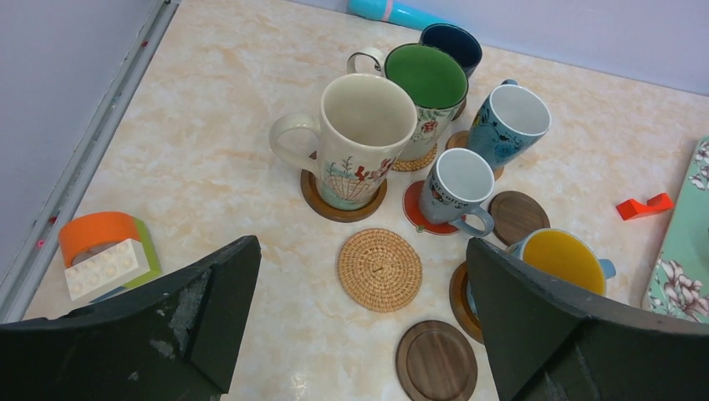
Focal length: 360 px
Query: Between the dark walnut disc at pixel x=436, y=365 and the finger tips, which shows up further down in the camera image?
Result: the dark walnut disc at pixel x=436, y=365
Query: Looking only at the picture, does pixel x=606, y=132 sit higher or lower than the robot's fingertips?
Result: higher
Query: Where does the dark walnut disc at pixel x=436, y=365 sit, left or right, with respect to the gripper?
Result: right
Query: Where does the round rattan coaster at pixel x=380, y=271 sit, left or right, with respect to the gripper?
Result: right
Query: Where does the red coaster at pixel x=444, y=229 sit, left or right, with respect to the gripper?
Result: right
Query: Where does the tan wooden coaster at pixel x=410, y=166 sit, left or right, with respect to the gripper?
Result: right
